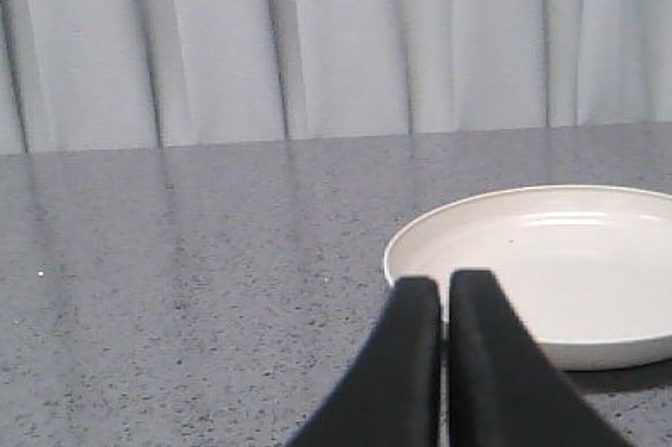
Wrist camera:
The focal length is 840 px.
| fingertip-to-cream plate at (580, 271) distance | 35.4 cm |
